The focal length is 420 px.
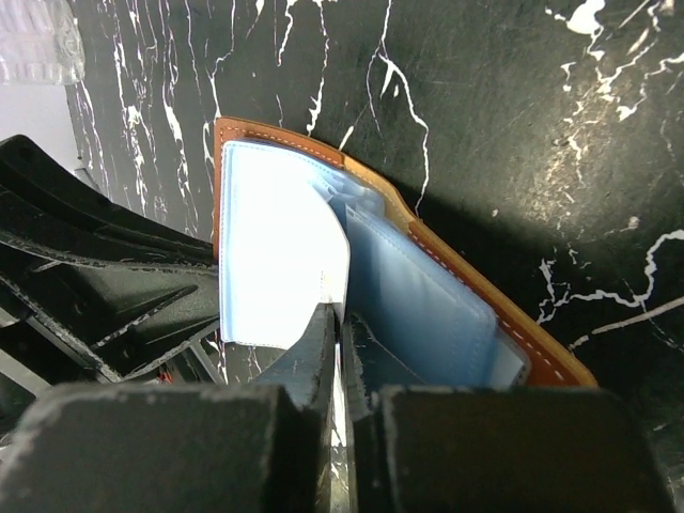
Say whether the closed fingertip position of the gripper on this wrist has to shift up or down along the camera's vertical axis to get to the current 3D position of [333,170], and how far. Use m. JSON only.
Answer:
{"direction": "up", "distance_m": 0.049}

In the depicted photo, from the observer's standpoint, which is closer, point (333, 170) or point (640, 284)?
point (640, 284)

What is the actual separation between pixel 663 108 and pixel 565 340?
2.08 inches

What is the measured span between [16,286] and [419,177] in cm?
14.6

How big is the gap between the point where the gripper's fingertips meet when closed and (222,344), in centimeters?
17.5

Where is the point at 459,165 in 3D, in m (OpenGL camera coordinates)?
(0.029, 0.025, -0.108)

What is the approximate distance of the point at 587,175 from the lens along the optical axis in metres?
0.09

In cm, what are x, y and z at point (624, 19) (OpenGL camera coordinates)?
(4.9, 4.3, -7.4)

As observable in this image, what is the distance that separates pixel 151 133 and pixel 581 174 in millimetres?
281

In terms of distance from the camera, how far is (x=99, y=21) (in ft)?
1.00

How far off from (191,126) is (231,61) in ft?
0.21

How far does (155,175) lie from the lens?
306 millimetres

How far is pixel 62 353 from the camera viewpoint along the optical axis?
0.558 feet

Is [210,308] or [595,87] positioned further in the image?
[210,308]

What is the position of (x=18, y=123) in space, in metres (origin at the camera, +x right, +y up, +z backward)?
(-0.384, 0.161, -0.485)

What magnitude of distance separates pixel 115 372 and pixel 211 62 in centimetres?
14.6

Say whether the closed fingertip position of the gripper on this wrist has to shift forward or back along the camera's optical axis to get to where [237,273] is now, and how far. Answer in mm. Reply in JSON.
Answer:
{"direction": "forward", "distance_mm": 23}

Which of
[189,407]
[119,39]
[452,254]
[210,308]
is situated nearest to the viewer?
[189,407]

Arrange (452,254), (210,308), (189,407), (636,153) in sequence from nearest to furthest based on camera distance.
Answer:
(189,407) → (636,153) → (452,254) → (210,308)

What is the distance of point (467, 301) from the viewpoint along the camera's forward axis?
0.10m

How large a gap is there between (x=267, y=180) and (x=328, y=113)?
0.105ft

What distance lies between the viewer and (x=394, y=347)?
0.12 meters

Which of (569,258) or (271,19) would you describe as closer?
(569,258)

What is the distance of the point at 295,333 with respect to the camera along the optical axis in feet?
0.58

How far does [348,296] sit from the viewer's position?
0.14 meters

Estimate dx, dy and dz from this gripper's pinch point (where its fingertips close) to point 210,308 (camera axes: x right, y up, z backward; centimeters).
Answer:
(-5.9, -0.2, -3.7)

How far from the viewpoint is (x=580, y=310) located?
0.09 metres
